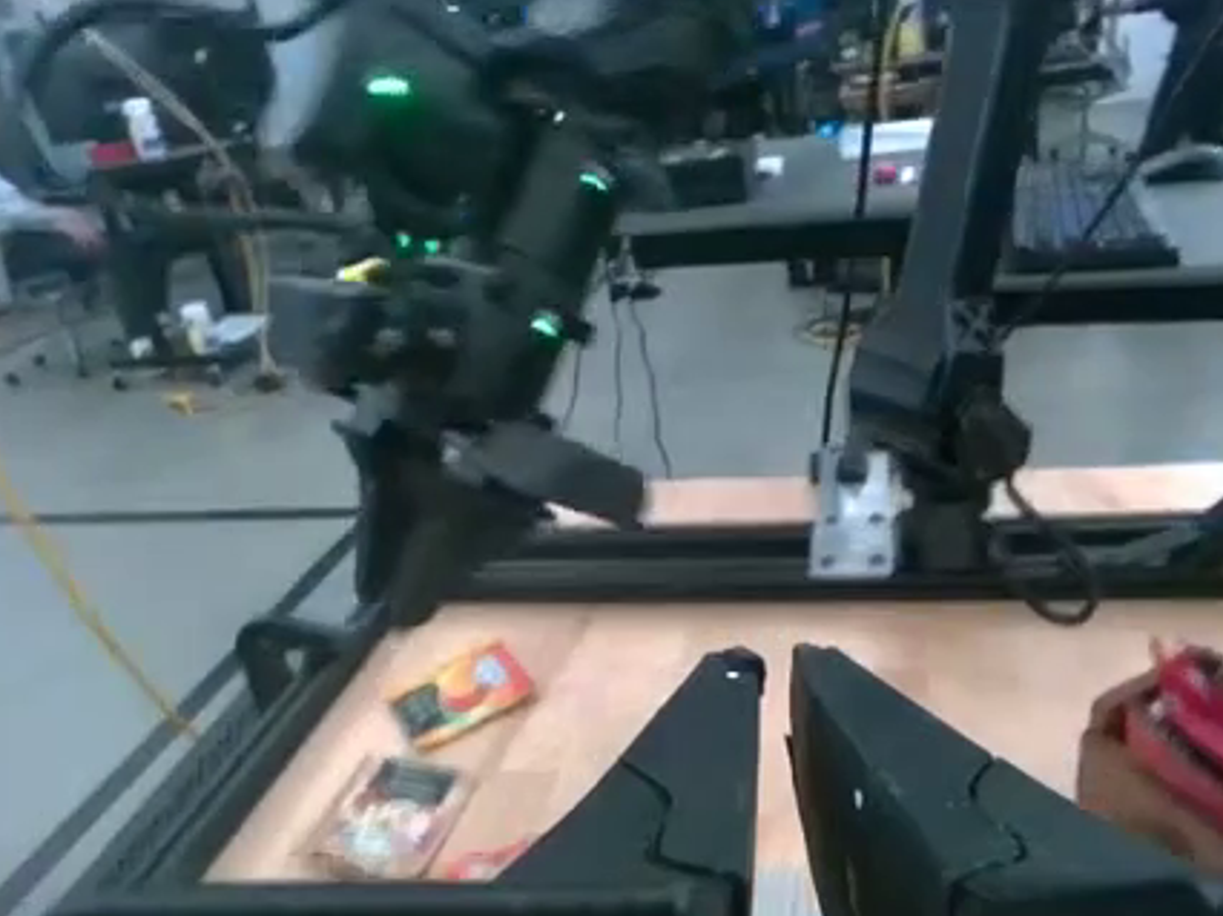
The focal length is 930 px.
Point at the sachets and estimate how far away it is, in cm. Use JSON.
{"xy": [452, 687], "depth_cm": 55.3}
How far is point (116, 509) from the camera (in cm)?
309.2
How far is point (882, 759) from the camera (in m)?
0.074
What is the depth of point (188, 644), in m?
2.321
